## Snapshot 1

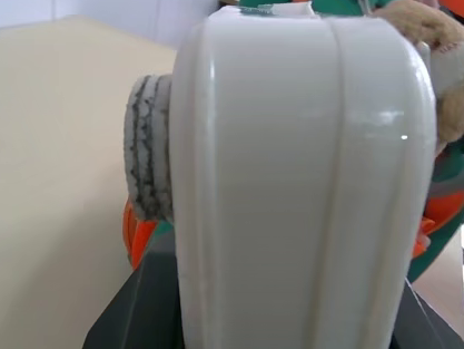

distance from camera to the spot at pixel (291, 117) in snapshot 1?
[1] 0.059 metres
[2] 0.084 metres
1
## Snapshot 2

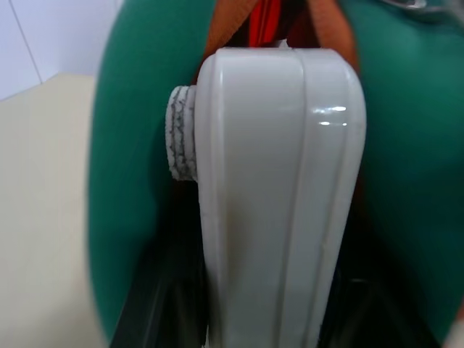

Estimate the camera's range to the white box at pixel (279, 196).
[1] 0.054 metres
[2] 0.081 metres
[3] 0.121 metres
1
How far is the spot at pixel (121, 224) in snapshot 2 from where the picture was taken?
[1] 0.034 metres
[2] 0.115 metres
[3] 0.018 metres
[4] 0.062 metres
4
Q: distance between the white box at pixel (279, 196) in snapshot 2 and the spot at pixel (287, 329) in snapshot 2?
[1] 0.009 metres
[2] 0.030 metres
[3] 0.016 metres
2
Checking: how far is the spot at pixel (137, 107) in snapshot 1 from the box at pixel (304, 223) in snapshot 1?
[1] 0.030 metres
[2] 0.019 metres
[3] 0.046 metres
1
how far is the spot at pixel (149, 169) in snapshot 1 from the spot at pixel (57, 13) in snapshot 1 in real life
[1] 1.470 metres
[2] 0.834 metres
2
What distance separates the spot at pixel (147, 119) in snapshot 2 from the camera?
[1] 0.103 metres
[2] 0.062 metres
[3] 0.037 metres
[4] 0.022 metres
2
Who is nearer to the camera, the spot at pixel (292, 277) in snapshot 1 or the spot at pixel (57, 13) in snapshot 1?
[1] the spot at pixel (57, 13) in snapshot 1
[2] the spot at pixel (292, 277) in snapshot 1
2
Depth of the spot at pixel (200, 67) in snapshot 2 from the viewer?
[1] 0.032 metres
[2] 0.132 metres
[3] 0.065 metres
3
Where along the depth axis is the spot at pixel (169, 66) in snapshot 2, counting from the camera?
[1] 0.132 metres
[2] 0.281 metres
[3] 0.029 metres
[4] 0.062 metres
4
